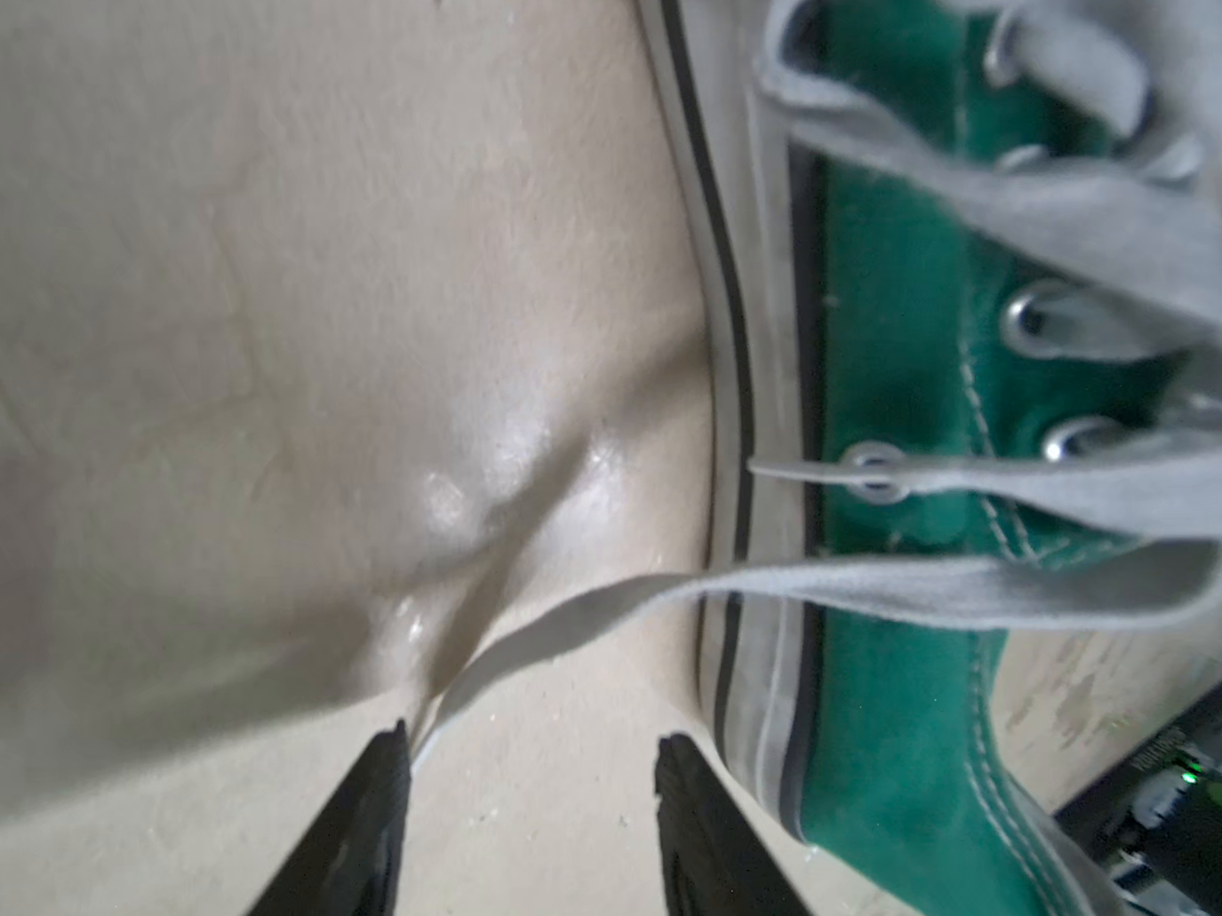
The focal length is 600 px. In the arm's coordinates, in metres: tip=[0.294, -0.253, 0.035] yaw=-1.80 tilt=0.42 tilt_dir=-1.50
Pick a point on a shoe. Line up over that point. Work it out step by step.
Shoe: at (1002, 145)
Where the gripper would land: (486, 683)
Offset right in the picture ~ 0.052 m
Offset up in the picture ~ 0.085 m
Picture right, in the arm's axes = (cos(yaw), sin(yaw)) = (cos(-1.80), sin(-1.80)) = (-0.227, -0.974)
Picture up, in the arm's axes = (-sin(yaw), cos(yaw)) = (0.974, -0.227)
Move = offset right * picture right + offset up * picture up = 0.052 * (-0.227, -0.974) + 0.085 * (0.974, -0.227) = (0.071, -0.070) m
Target = tip + move = (0.294, -0.253) + (0.071, -0.070) = (0.365, -0.323) m
Length of the move = sqrt(0.071**2 + (-0.070)**2) = 0.100 m
Lined up before the move (within 0.02 m)? 0.100 >= 0.02, so no
